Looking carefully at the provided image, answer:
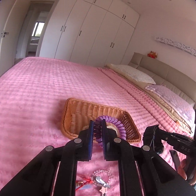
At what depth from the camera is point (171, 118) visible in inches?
25.85

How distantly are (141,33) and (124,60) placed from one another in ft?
3.049

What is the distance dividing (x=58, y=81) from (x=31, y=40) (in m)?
4.133

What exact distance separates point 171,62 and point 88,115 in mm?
1781

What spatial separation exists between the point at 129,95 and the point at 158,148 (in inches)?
29.69

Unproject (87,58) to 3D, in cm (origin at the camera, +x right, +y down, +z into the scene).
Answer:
(-23.7, -92.7, 201.9)

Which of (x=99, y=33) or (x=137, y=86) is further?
(x=99, y=33)

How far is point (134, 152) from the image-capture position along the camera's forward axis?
0.064 meters

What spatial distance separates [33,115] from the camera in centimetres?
27.8

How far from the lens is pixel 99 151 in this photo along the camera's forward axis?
10.42 inches

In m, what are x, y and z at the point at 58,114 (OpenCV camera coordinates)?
(-0.156, 0.063, 0.338)

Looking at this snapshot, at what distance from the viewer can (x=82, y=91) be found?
57.1cm

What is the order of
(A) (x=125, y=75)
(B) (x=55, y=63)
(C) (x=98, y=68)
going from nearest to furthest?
(B) (x=55, y=63) → (A) (x=125, y=75) → (C) (x=98, y=68)

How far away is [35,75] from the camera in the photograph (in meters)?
0.530

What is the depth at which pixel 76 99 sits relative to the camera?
14.49 inches

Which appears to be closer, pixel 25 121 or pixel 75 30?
pixel 25 121

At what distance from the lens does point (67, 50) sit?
172.3 centimetres

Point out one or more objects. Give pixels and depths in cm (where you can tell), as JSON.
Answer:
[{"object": "purple spiral band", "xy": [110, 128]}, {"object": "wicker basket", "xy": [130, 120], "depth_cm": 38.7}]
